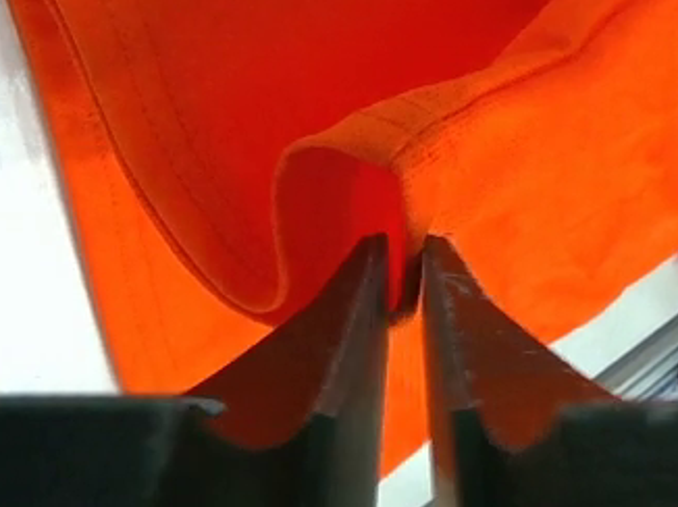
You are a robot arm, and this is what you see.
<question>From the tips of the fingers, how far is it to the orange cloth at (223,15)?</question>
<answer>0.074 metres</answer>
